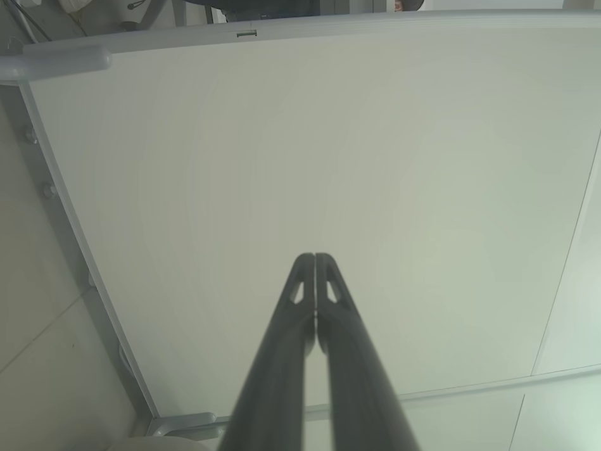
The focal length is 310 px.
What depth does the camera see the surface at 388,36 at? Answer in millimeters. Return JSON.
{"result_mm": 578}
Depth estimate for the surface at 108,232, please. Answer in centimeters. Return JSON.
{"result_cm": 70.1}
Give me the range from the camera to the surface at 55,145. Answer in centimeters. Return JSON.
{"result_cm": 63.3}
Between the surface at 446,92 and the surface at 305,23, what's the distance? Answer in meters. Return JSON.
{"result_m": 0.305}
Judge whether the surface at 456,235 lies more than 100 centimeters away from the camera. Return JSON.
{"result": false}
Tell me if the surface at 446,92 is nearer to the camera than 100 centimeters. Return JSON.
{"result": true}
